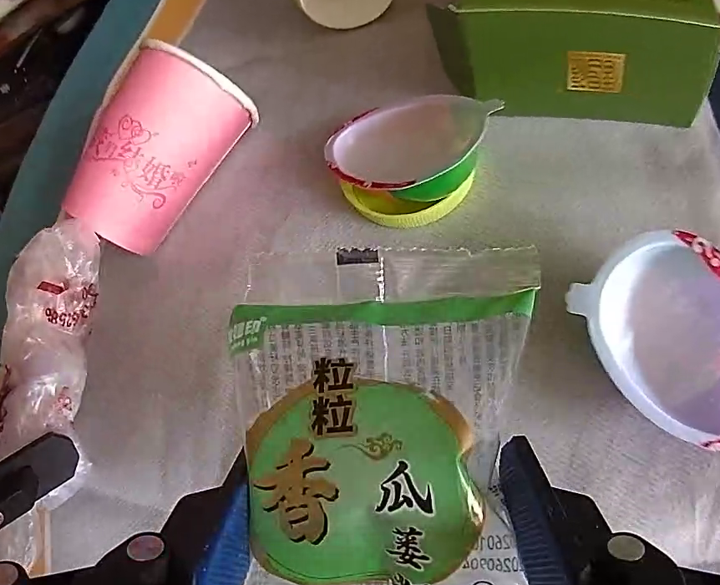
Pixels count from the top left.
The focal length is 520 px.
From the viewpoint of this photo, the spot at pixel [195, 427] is 199 mm away.
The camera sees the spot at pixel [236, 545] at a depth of 86 mm.
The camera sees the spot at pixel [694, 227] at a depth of 161 mm.
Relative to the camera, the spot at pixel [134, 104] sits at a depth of 197 mm.
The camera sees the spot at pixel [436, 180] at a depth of 168 mm.
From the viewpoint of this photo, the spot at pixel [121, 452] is 207 mm away.
